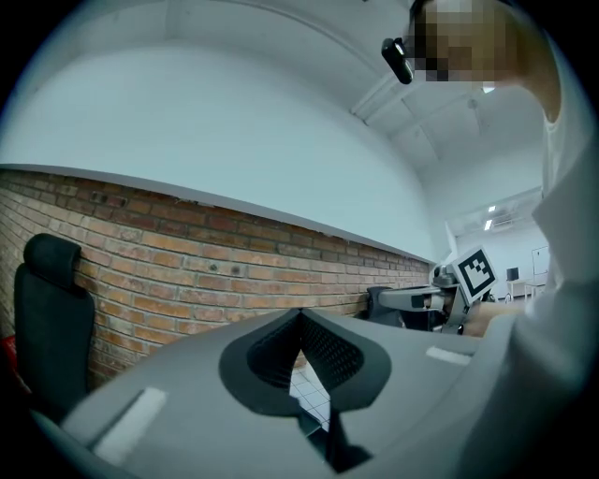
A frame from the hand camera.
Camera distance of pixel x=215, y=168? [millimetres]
About 417 millimetres
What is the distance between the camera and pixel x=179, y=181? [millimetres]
About 351 millimetres
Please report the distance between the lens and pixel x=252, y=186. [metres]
About 0.471 metres
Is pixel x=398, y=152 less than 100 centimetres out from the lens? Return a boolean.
False
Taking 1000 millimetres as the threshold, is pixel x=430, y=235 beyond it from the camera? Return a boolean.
True
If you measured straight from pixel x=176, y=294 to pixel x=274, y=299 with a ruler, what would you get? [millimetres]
About 380 millimetres
